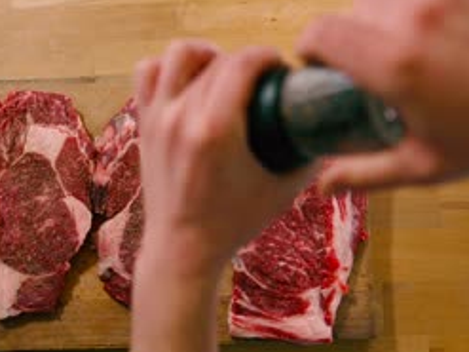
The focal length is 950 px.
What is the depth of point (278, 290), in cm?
84.9
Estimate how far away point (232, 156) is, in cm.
48.5
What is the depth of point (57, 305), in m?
0.872
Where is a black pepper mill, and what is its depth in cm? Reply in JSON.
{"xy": [316, 118], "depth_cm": 46.3}
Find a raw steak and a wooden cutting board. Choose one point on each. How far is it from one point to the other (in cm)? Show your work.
Raw steak: at (25, 195), depth: about 88.8 cm
Wooden cutting board: at (84, 282), depth: about 87.8 cm
Gap across the image: about 9.8 cm
Depth gap = 88.8 - 87.8 = 1.0 cm
Straight-line distance = sqrt(gap across the image^2 + depth gap^2) = sqrt(9.8^2 + 1.0^2) = 9.9 cm
